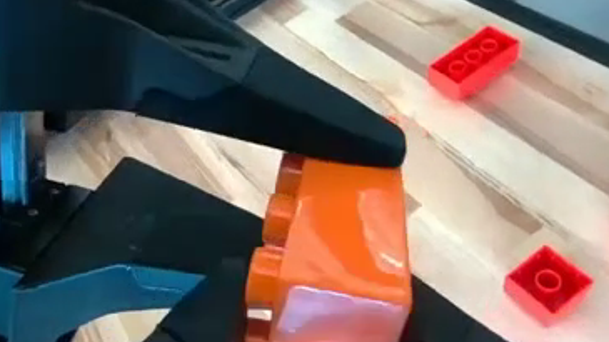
Looking at this photo, is the surface at [476, 15] farther from the camera than the surface at [604, 62]? Yes or no?
Answer:
Yes
What's the straight distance from the surface at [476, 15] over to the surface at [271, 17]?
Answer:
Approximately 7.7 inches
In terms of distance from the camera, does the surface at [458, 100] exceed the surface at [282, 341]? Yes or no?
Answer:
Yes
I want the depth gap: how far behind the surface at [247, 319] is the surface at [271, 17]?
Answer:
Approximately 18.6 inches
